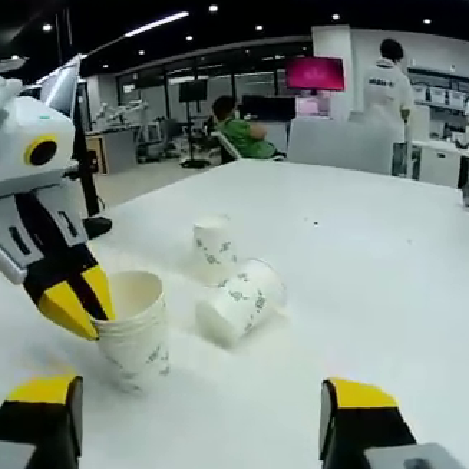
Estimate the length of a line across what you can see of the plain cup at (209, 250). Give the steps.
Real span ≈ 5.9 cm
Edges: (192, 250), (235, 250)
Span in pixels = 235 − 192 = 43 px
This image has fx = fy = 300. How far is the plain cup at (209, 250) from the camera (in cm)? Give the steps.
Depth = focal length × real span / span in pixels = 300 × 5.9 / 43 = 41.2 cm
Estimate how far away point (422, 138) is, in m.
2.17
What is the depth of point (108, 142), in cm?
465.8
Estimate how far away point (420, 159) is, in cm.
203.8
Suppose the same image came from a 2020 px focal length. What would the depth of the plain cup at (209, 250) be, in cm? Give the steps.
Depth = focal length × real span / span in pixels = 2020 × 5.9 / 43 = 277.2 cm
